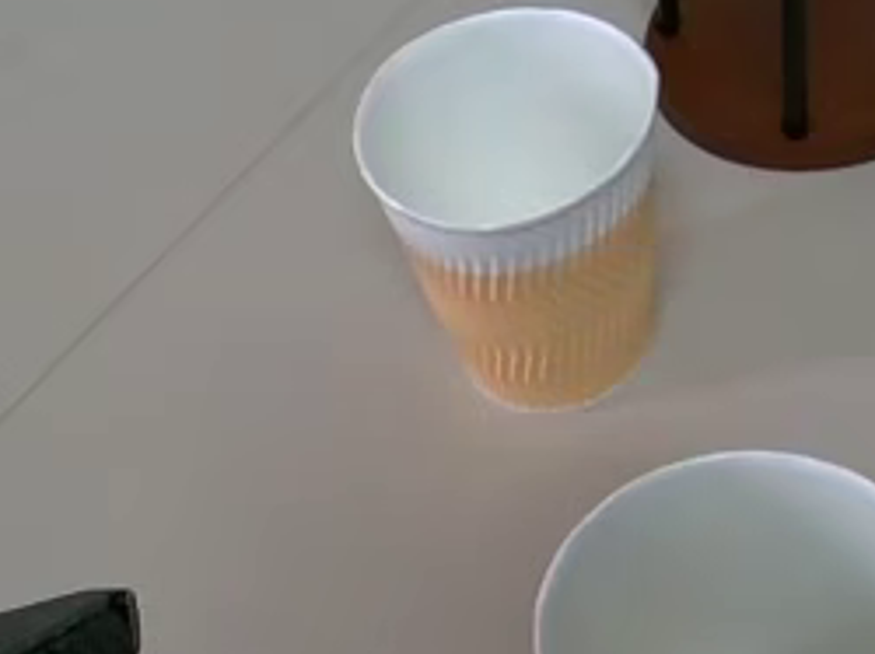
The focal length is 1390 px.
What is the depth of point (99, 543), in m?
0.394
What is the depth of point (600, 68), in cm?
33.3
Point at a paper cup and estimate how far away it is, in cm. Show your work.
Location: (502, 138)
Edges: (505, 12), (505, 400)
Apparent size = 400 − 12 = 388 px
Actual size ≈ 9.8 cm
Depth = focal length × actual size ÷ apparent size = 1390 × 9.8 ÷ 388 = 35.1 cm
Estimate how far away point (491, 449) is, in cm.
37.8
